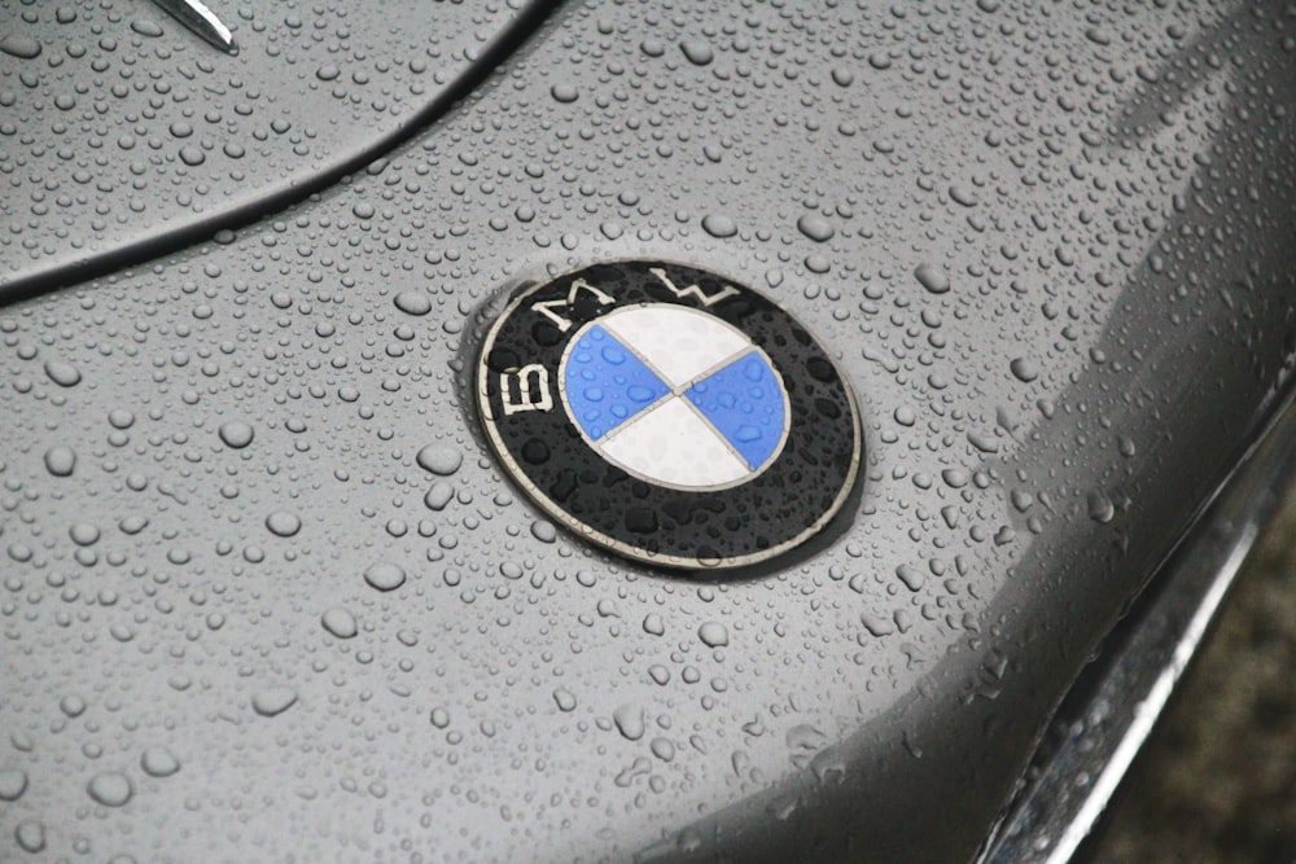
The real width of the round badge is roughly 8 cm.
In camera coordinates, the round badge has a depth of 39 cm.
